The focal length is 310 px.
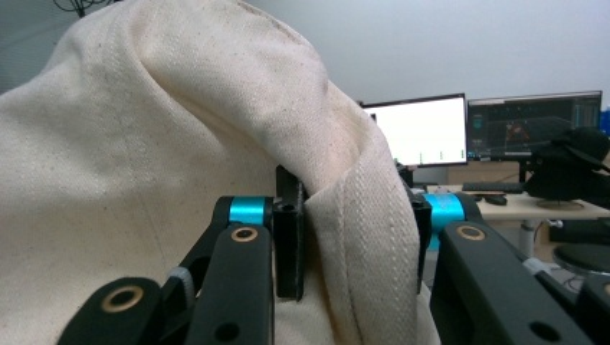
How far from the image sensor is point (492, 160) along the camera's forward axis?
5.499 feet

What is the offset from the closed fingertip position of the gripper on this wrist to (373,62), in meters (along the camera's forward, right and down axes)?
(2.965, 0.666, -1.088)

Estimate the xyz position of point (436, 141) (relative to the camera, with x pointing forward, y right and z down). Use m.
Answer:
(1.651, 0.697, -0.162)

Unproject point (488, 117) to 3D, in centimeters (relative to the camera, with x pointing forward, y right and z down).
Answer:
(165.9, 98.0, -29.4)

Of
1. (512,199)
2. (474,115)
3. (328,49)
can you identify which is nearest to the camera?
(512,199)

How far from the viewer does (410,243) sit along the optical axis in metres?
0.075

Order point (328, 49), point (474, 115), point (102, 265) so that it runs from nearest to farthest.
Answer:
1. point (102, 265)
2. point (474, 115)
3. point (328, 49)

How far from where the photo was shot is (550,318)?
5.0cm

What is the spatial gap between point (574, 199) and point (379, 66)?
2171 millimetres

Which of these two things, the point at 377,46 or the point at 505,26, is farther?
the point at 377,46

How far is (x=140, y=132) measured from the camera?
122 millimetres

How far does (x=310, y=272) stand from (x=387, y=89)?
10.526 ft

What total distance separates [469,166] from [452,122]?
909mm

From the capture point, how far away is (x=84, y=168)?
12.4cm

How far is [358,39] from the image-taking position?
3088mm

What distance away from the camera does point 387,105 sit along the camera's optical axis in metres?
1.703

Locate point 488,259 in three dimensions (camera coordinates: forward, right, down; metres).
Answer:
(0.064, 0.038, 0.018)

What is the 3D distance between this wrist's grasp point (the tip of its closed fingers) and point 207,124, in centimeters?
5.4

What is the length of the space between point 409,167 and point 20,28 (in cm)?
294.8

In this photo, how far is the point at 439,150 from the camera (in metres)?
1.653

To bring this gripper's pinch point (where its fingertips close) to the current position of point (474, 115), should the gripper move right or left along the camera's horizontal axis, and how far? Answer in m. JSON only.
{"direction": "right", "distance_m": 0.911}

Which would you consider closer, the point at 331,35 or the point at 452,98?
the point at 452,98

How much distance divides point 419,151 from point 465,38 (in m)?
1.660

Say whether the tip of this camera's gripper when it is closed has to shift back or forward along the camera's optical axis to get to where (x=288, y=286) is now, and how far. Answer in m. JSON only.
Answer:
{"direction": "back", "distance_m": 0.022}

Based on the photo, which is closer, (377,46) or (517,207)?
(517,207)

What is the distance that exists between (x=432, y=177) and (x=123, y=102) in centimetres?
293.0

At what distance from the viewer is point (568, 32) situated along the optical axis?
7.797 ft
